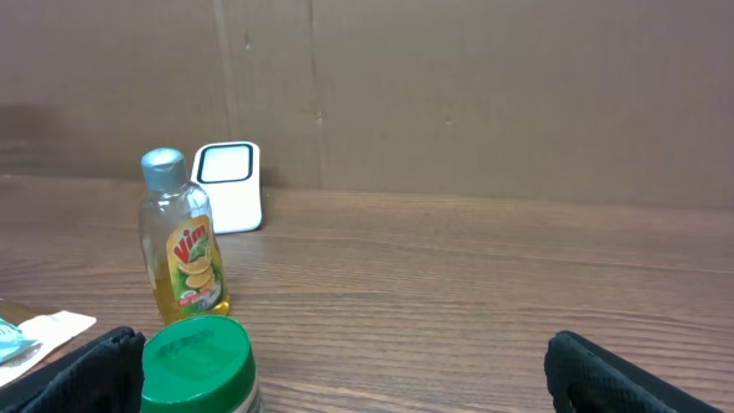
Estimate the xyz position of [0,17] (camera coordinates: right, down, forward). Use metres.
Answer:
(-0.598, -0.307, 0.629)

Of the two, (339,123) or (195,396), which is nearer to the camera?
(195,396)

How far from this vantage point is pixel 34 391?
0.063 m

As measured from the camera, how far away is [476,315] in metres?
0.381

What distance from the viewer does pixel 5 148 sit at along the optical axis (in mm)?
736

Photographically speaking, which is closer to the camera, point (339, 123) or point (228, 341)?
point (228, 341)

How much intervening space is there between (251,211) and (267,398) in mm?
270

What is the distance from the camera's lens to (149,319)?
376 mm

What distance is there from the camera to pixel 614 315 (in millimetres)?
379

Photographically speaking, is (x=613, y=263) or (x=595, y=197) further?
(x=595, y=197)

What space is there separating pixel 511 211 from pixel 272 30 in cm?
42.7

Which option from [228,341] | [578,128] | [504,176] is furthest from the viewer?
[504,176]

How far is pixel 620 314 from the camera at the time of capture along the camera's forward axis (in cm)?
38.0

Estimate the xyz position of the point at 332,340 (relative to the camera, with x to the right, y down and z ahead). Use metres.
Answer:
(-0.030, 0.117, 0.353)

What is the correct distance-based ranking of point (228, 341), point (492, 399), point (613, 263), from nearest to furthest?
point (228, 341), point (492, 399), point (613, 263)

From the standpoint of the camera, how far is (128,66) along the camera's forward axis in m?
0.627

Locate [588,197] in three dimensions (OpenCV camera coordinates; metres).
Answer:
(0.323, -0.013, 0.595)

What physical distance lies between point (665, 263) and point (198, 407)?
19.30 inches

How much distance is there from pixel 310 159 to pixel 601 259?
1.385ft

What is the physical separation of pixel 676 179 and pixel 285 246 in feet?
1.769

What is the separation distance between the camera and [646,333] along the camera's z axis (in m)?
0.359

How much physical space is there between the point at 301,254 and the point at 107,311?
0.674 ft

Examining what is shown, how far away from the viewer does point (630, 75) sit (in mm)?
519
